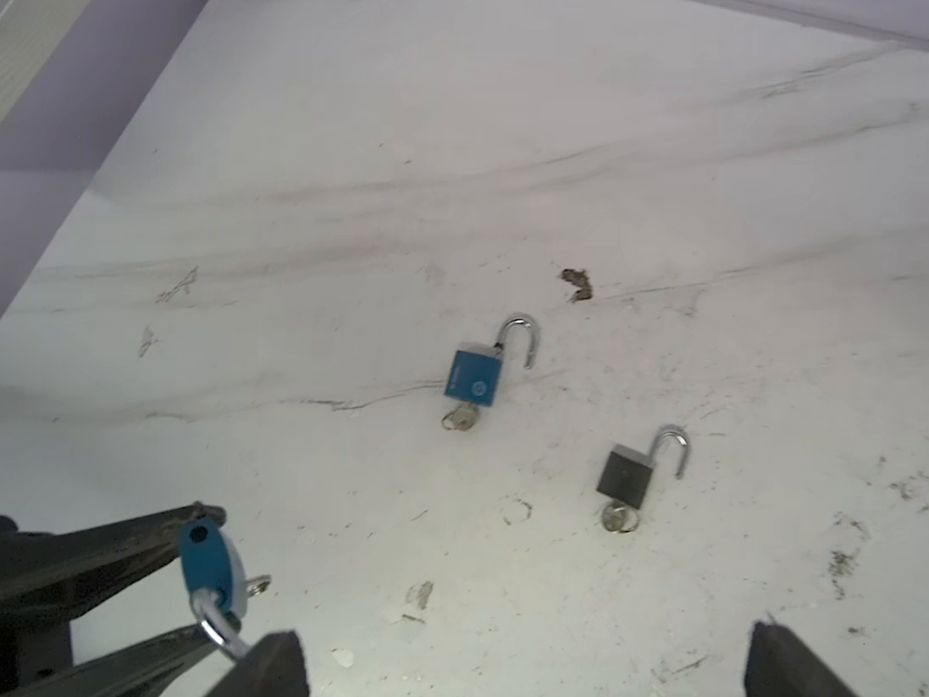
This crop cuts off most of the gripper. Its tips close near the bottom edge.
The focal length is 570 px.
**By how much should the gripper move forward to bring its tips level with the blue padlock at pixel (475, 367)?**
Roughly 31.8 cm.

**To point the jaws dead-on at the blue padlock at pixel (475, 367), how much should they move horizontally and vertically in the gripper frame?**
Left 2.9 cm / down 13.2 cm.

